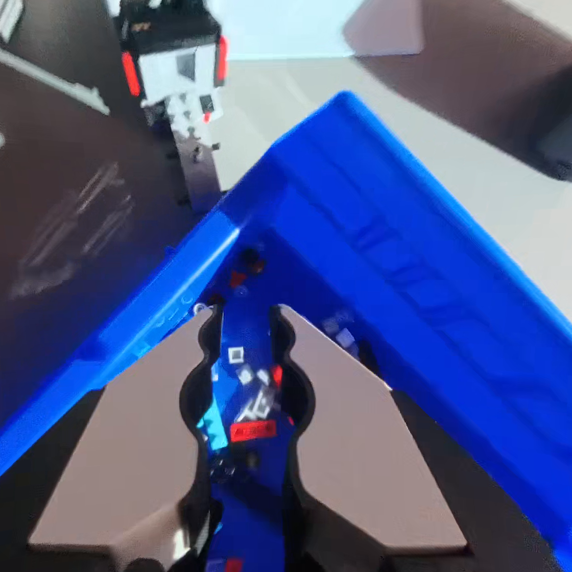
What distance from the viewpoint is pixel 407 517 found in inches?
2.57

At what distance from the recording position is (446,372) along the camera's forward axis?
0.719 feet

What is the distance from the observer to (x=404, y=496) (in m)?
0.069

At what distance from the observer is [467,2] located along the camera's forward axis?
0.279 meters

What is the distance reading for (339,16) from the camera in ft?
0.852

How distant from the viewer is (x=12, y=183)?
8.26 inches

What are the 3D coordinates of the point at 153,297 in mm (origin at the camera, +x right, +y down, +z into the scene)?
(-57, 7, 169)

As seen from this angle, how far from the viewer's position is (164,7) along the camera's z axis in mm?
189

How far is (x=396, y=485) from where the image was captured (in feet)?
0.233

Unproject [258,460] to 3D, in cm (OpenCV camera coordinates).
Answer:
(-1.6, 9.7, 21.1)

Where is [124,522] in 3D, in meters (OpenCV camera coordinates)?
(-0.026, 0.039, 0.059)

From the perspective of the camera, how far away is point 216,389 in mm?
214

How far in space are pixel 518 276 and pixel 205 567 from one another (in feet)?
0.662
